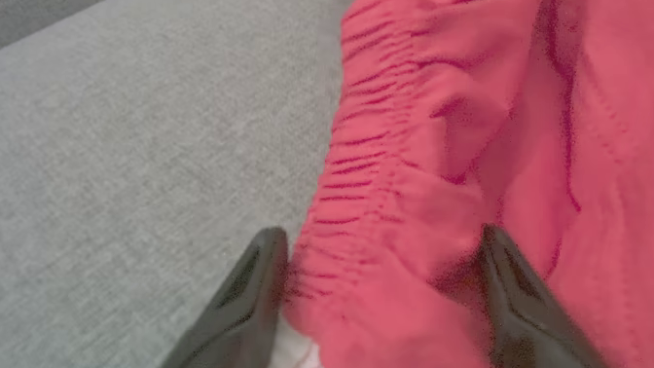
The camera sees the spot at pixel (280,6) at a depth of 7.8 inches.
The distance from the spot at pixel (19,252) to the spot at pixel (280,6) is 5.1 inches.
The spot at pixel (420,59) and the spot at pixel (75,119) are 4.6 inches apart.
